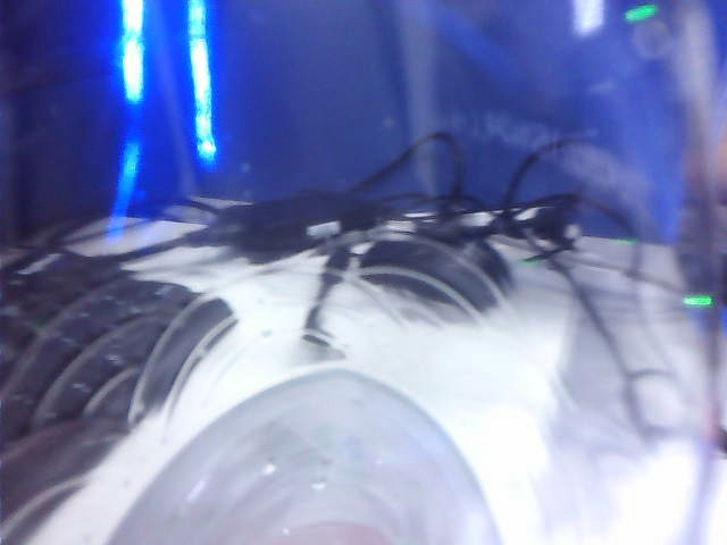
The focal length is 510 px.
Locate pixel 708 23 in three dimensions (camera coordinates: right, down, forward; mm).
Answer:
(252, -188, 386)

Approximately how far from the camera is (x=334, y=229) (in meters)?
0.41

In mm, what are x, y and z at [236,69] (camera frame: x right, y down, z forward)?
(-148, -222, 563)

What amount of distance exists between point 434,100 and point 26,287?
370 millimetres

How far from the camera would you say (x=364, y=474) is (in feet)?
0.72

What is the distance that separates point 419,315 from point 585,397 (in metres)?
0.11

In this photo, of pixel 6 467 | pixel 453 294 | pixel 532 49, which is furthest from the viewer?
pixel 532 49

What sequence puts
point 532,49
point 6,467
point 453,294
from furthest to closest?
point 532,49
point 453,294
point 6,467

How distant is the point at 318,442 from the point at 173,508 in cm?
6.4

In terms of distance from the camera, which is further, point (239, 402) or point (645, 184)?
point (645, 184)

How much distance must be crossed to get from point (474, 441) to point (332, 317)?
124 millimetres

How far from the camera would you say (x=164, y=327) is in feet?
0.96

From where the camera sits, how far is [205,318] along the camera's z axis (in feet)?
1.00

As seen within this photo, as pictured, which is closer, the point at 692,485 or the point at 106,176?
the point at 692,485

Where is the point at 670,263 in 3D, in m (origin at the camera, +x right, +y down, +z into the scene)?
(0.247, -0.008, 0.430)

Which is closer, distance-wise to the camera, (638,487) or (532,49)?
(638,487)

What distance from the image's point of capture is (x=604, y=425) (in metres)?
0.29

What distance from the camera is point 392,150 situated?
21.05 inches

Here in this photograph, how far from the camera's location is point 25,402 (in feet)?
0.77

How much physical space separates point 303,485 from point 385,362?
90mm

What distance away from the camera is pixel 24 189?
1.567 ft

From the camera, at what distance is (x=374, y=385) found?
0.880 ft

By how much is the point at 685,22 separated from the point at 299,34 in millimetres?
349
